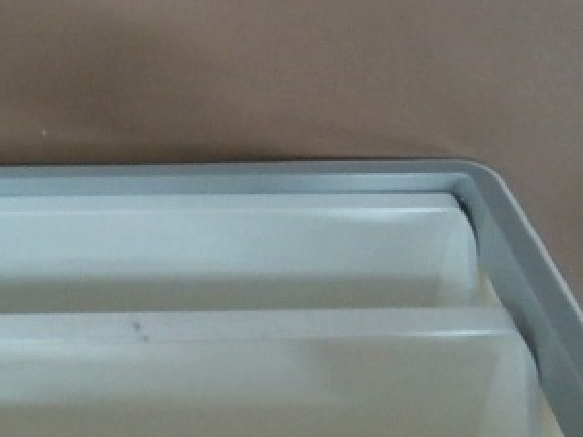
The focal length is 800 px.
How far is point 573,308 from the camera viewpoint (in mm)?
253

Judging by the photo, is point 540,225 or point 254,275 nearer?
point 254,275

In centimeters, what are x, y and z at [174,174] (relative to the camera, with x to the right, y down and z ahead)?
(-4.6, -1.7, 30.6)

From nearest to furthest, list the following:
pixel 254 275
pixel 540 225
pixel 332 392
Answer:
1. pixel 332 392
2. pixel 254 275
3. pixel 540 225

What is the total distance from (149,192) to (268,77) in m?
0.063

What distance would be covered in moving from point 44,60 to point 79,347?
11.0cm

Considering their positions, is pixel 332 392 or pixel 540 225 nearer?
pixel 332 392

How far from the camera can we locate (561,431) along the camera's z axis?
0.239m

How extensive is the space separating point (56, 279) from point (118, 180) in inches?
1.95

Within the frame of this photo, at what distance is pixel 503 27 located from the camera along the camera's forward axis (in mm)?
294

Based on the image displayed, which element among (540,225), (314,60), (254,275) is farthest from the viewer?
(540,225)

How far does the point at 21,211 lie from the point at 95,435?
0.089 m

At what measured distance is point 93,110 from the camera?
0.302m

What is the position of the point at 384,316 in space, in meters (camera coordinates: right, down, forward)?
(0.029, 0.031, 0.257)

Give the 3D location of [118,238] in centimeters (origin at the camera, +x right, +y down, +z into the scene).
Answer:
(-6.8, 0.8, 30.7)

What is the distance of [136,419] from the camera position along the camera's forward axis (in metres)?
0.265

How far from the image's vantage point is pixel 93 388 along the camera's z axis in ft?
0.841

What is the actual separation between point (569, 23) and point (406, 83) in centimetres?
6.1

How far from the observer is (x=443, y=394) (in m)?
0.266

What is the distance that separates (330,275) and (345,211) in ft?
0.103

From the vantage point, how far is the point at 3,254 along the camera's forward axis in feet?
1.004

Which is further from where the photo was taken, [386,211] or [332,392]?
[386,211]

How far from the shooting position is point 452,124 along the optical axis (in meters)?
0.315
